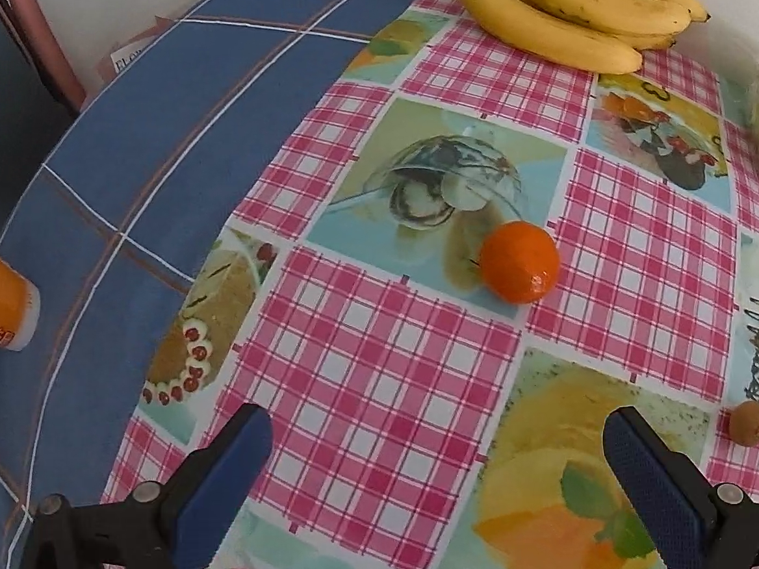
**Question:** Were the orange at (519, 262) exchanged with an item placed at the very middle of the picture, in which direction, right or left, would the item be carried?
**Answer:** Right.

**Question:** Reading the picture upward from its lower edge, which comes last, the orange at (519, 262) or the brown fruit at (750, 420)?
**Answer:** The orange.

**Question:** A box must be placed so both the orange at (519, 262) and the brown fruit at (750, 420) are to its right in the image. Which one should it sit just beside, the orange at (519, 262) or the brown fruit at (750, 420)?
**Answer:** The orange.

